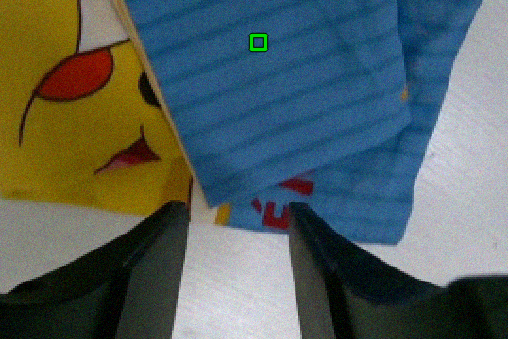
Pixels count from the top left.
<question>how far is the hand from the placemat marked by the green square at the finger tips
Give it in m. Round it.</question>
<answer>About 0.06 m</answer>
